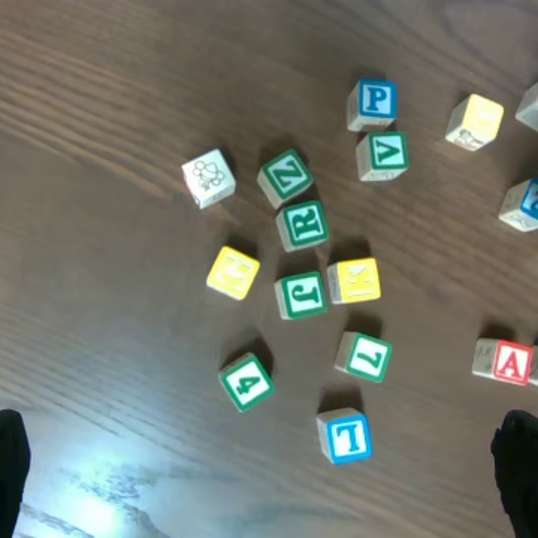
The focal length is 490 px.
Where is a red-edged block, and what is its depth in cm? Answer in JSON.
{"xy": [501, 357], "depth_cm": 36.9}
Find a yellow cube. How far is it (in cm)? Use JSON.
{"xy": [235, 268], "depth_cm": 35.0}
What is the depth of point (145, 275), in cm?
37.2
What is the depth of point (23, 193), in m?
0.368
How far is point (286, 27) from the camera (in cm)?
40.7
